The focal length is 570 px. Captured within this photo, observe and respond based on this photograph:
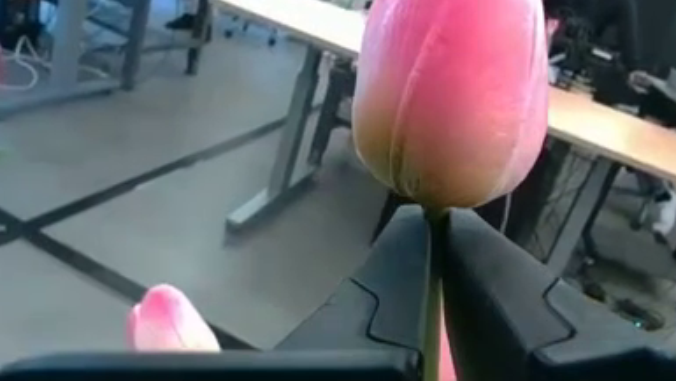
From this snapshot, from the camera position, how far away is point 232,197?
8.386 ft

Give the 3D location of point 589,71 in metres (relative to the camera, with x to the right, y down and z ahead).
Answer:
(1.231, -0.582, 2.659)

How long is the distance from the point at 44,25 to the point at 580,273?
3228 mm

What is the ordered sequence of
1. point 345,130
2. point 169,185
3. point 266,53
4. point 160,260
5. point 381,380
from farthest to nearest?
point 266,53
point 345,130
point 169,185
point 160,260
point 381,380

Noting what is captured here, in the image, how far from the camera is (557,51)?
104.67 inches

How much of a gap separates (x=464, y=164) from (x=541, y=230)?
301.1 centimetres

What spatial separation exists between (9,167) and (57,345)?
3.211 feet

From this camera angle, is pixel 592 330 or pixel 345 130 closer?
pixel 592 330

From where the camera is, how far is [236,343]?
180.7 centimetres

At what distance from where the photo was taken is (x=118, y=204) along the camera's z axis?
2.288 meters

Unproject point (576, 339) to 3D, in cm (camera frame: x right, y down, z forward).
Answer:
(2.6, 1.6, 6.1)

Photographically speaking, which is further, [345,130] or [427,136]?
[345,130]

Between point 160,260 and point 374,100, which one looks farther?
point 160,260

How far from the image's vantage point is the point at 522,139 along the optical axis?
0.093m

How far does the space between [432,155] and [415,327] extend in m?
0.036

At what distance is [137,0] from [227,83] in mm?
810

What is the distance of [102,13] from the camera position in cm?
331.1

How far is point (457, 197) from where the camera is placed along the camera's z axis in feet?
0.317

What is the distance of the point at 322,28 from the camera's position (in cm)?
205.8

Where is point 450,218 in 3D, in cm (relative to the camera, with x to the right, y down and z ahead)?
(2.0, 0.5, 9.9)

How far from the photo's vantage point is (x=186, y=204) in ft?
7.924

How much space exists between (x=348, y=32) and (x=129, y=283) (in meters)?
1.154

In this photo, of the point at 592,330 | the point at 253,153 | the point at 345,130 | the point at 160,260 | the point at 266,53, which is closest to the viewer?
the point at 592,330
